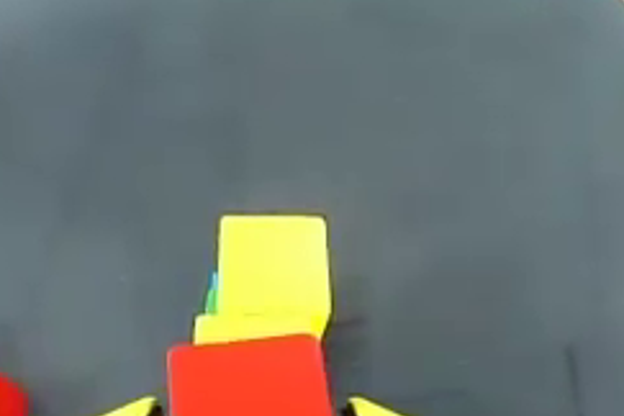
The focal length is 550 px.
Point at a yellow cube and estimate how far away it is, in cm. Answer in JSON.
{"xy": [273, 255], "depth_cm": 15.9}
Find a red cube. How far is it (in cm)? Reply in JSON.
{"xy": [250, 409], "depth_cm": 10.2}
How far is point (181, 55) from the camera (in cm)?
31.6
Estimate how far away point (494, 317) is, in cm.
22.9
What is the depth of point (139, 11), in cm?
34.0
